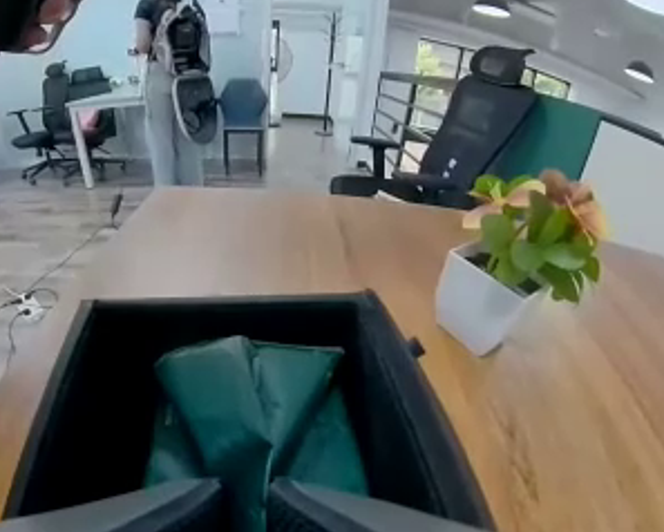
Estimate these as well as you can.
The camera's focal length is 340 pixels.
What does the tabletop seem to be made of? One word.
Wood

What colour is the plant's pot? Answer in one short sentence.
The plant's pot is white.

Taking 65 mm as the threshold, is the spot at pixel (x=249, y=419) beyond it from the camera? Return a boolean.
true

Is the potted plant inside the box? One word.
No

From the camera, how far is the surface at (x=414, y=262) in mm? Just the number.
376

